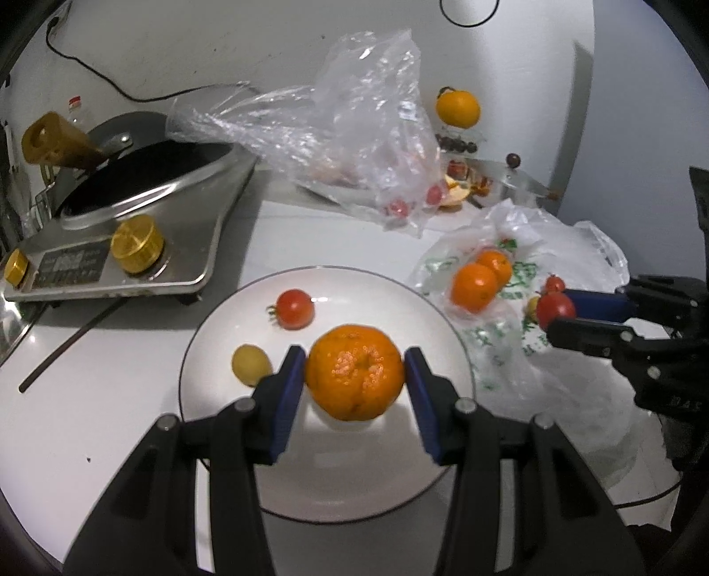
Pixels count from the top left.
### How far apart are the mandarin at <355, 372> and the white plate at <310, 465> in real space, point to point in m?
0.07 metres

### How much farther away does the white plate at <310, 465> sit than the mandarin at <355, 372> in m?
0.02 metres

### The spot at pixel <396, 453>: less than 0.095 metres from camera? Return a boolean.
False

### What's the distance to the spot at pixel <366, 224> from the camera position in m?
0.34 metres

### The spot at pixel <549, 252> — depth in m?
0.28 metres

